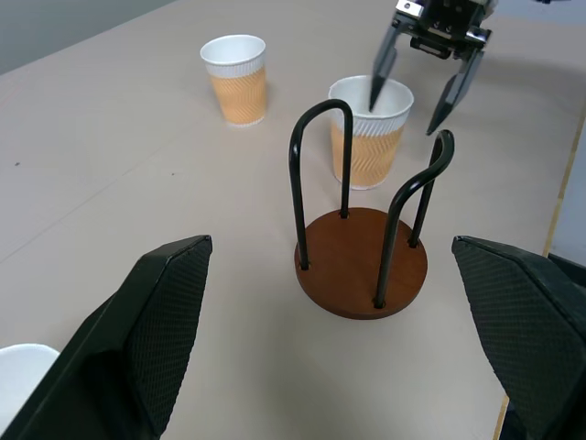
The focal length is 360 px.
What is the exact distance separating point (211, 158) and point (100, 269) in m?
0.16

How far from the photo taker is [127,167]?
1.307 ft

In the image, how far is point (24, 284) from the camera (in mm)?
302

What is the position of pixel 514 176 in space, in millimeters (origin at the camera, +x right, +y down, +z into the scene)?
(210, -43, 341)

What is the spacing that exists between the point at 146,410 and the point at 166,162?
36.6 cm

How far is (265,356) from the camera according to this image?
243 millimetres

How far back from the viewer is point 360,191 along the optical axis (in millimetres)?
344

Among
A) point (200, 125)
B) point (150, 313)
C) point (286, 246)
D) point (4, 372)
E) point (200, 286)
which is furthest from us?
point (200, 125)

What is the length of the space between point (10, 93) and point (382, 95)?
1.891 ft

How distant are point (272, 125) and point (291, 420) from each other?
0.32 metres

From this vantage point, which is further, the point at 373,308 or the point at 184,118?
the point at 184,118

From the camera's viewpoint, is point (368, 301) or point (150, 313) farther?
point (368, 301)

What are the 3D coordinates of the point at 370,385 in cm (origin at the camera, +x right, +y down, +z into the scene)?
(4.8, 10.3, 22.5)

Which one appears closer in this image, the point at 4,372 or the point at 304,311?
the point at 4,372

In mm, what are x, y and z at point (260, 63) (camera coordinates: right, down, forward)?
(-35, -170, 387)

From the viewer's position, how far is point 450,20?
0.941 feet

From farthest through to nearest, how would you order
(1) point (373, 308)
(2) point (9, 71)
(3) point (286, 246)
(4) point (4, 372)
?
(2) point (9, 71) > (3) point (286, 246) > (1) point (373, 308) > (4) point (4, 372)

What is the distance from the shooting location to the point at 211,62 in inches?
14.74

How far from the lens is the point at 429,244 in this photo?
11.62 inches

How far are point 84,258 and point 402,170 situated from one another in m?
0.31

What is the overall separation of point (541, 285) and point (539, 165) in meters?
0.34

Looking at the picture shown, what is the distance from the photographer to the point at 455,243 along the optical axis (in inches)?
4.01

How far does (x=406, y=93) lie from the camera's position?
11.89 inches
